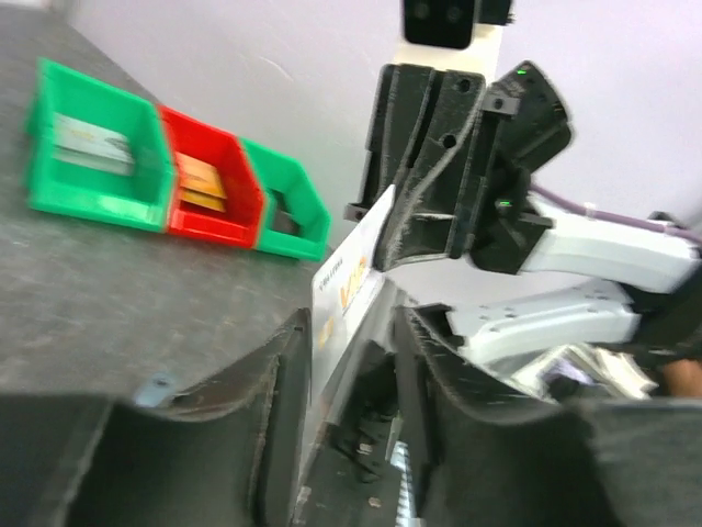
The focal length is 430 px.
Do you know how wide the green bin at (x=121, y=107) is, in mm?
162 mm
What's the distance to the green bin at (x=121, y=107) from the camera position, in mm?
518 mm
